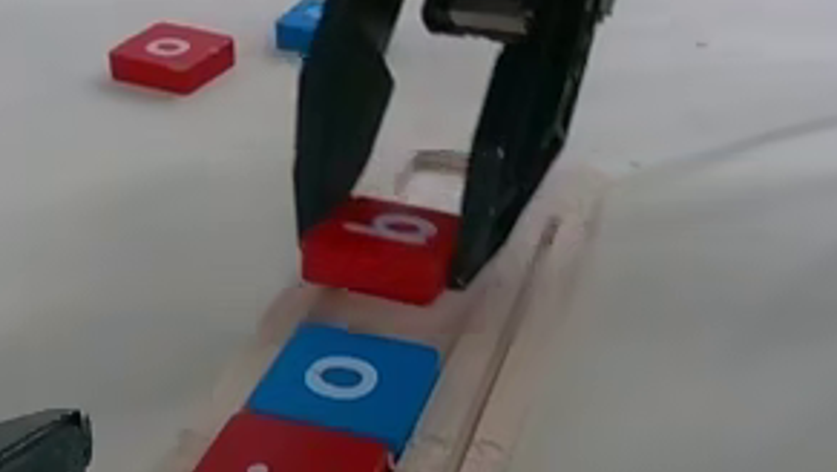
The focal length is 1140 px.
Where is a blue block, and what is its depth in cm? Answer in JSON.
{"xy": [352, 381], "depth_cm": 21.1}
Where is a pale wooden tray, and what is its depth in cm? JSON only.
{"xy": [493, 329], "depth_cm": 23.2}
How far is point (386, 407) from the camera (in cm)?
20.6
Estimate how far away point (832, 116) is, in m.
0.34
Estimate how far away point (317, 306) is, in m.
0.24
